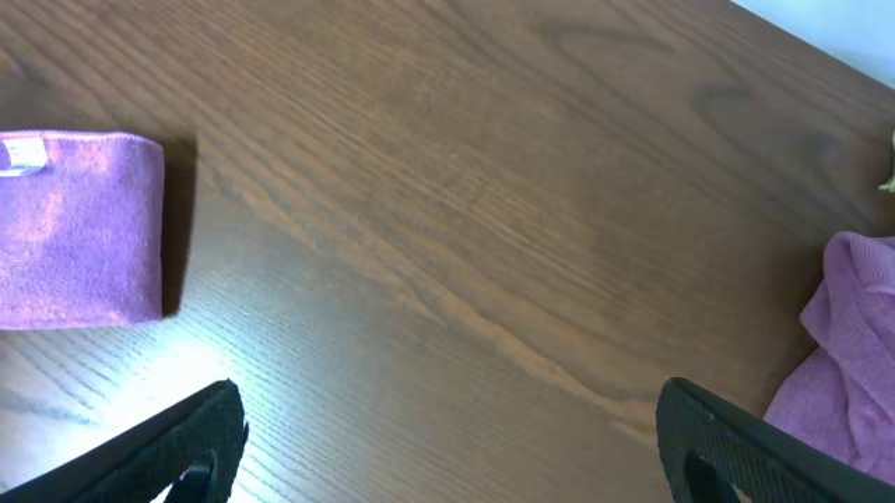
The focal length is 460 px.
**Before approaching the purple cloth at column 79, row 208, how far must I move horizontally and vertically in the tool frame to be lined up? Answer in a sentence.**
Move the gripper 23.5 cm to the left and 2.5 cm down.

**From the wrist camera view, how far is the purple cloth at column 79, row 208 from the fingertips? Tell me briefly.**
It measures 30.9 cm.

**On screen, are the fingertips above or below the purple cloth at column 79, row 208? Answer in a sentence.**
The fingertips appear below the purple cloth at column 79, row 208 in the picture.

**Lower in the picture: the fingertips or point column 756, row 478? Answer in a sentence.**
In the picture, point column 756, row 478 appears lower than the fingertips.

